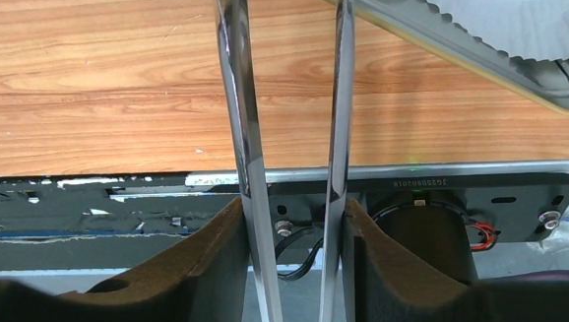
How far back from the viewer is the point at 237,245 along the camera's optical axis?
12.1cm

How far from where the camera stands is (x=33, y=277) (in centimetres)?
39.9

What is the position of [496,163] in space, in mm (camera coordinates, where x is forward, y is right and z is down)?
(254, 132, 2)

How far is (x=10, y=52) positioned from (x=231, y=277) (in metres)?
0.177

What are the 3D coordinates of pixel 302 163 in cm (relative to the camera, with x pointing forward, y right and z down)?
(26.4, 1.2, 0.2)

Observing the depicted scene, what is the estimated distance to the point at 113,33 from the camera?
201mm

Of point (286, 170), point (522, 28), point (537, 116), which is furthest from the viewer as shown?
point (286, 170)

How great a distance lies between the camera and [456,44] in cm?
14.7

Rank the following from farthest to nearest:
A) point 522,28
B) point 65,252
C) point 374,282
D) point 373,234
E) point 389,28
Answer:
1. point 65,252
2. point 522,28
3. point 389,28
4. point 373,234
5. point 374,282

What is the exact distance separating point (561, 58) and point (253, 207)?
13.3 centimetres

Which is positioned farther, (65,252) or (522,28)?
(65,252)

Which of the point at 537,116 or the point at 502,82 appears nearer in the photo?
the point at 502,82

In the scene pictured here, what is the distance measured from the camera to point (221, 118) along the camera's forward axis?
0.238 metres

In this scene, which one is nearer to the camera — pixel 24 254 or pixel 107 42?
pixel 107 42

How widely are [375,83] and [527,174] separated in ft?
0.425

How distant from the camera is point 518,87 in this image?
14.3cm

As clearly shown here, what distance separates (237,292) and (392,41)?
0.134m

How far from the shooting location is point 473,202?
10.87 inches

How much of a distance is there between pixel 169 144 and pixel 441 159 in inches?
6.47

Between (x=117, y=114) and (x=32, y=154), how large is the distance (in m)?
0.073

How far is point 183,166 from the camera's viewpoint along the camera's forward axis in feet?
0.894

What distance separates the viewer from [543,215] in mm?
282

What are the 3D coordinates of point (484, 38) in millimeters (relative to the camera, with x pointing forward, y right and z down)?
(156, 77, -47)
